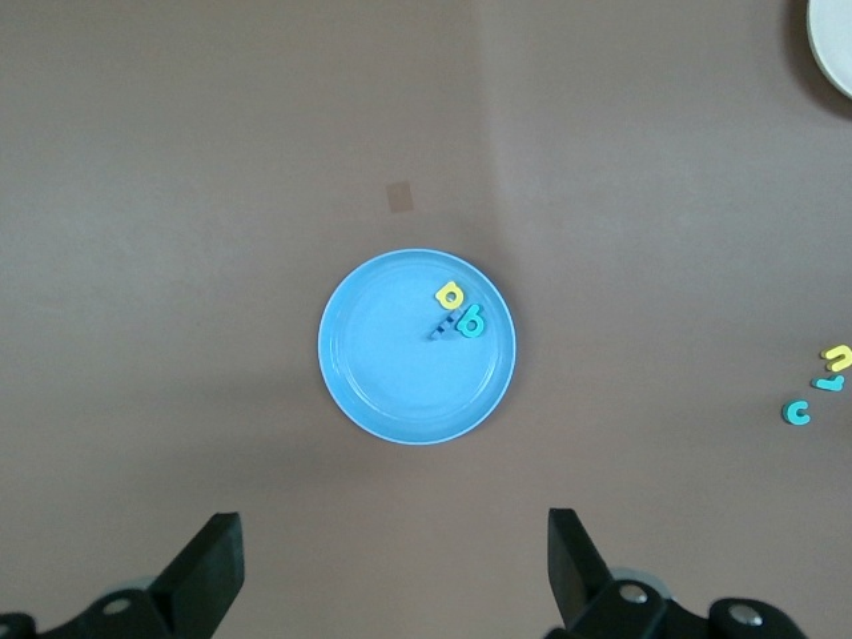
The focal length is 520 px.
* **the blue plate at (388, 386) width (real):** 20 centimeters
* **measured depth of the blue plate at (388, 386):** 54 centimeters
